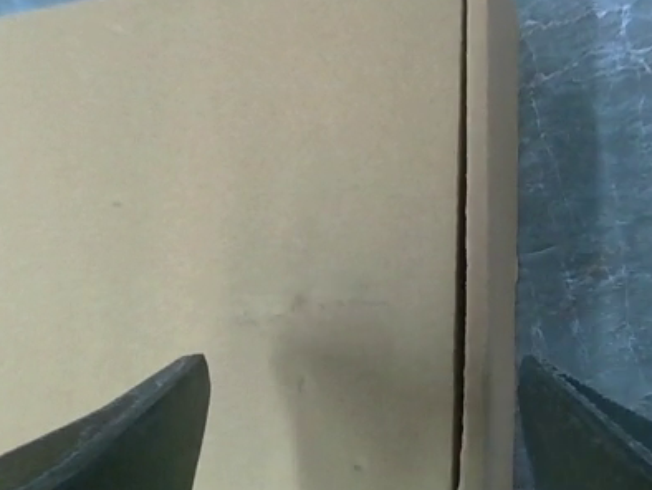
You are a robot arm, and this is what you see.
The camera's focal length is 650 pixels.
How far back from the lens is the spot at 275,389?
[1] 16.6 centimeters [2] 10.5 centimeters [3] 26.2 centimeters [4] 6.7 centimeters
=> [1] 16.6 centimeters
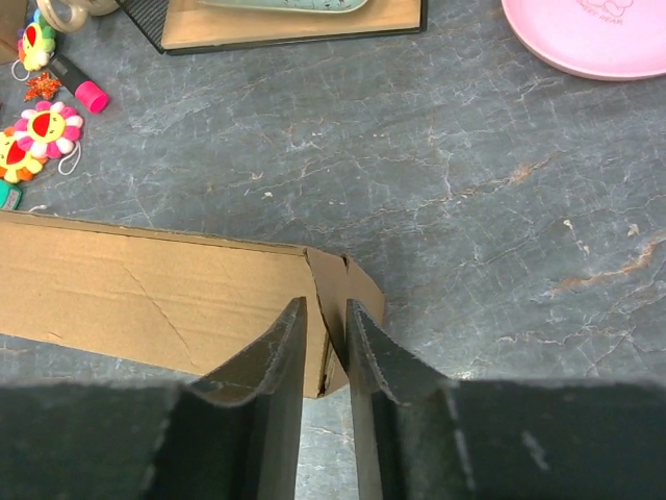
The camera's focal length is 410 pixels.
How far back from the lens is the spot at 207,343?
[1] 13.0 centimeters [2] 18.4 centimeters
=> [2] 18.4 centimeters
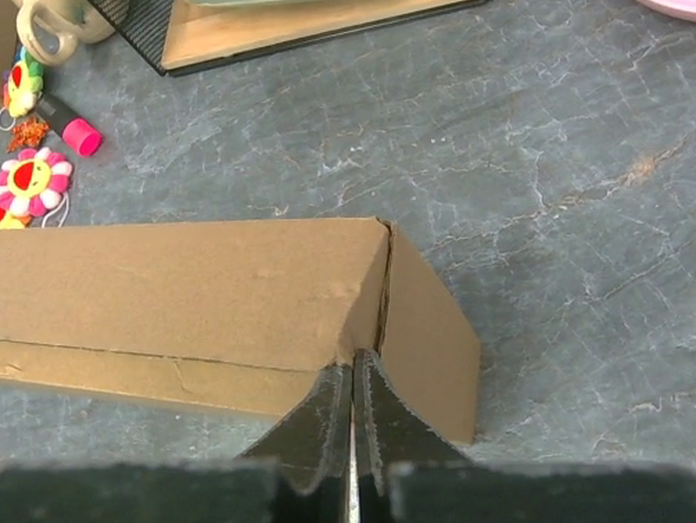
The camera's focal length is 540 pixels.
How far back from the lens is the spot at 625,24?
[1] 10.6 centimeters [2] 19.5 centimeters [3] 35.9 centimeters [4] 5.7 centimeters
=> [3] 35.9 centimeters
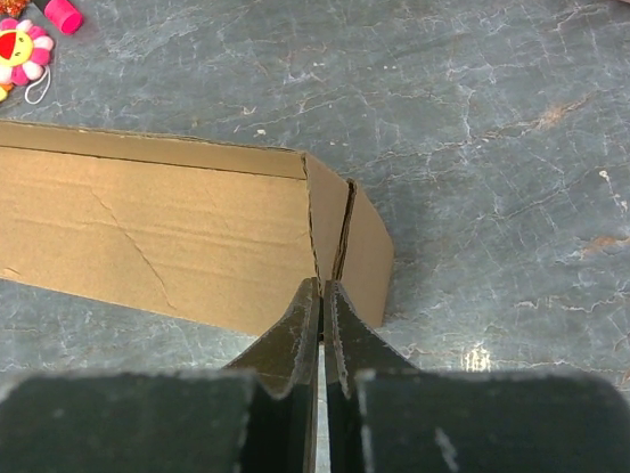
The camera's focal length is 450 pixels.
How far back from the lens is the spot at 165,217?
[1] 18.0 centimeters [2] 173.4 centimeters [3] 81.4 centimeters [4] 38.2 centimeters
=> [1] 18.0 centimeters
